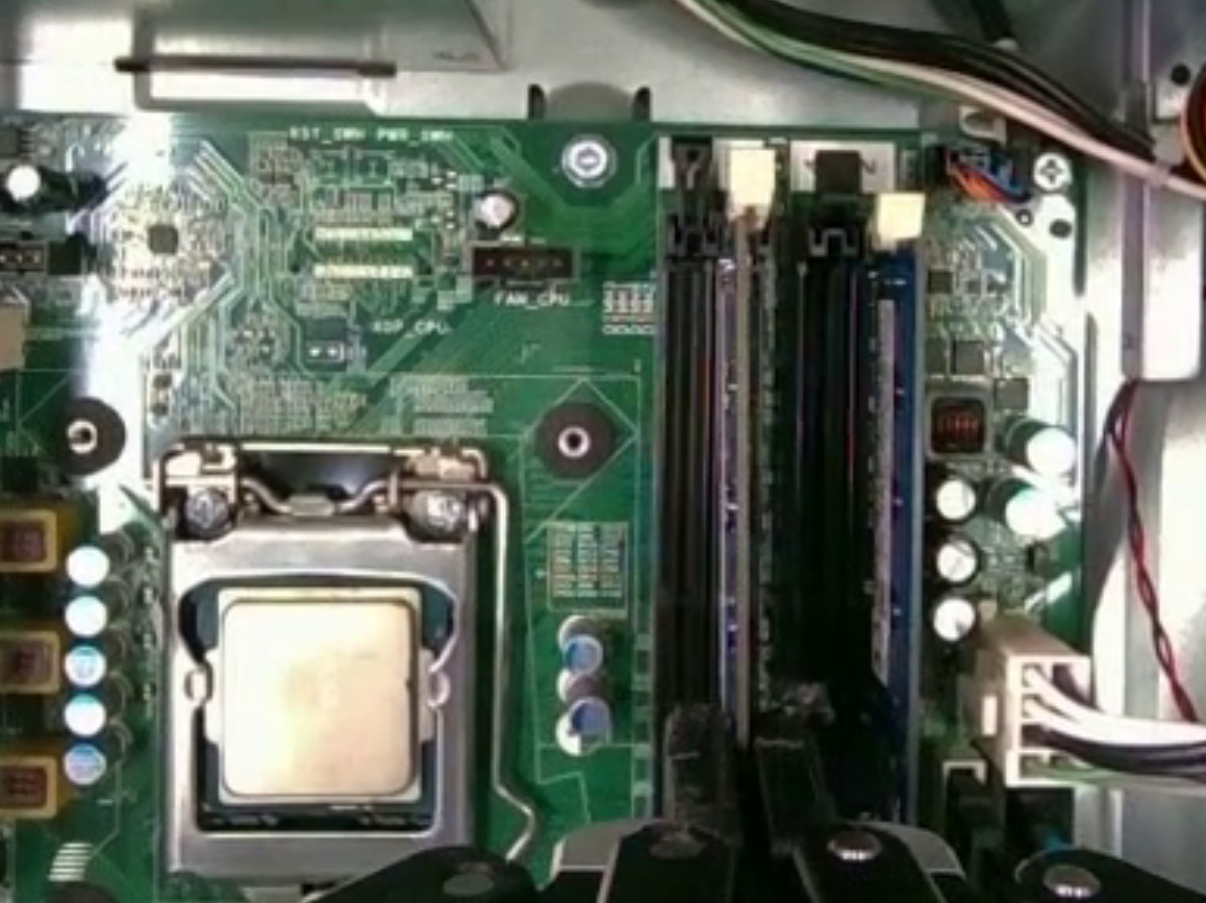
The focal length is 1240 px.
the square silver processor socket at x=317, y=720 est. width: 31 millimetres.
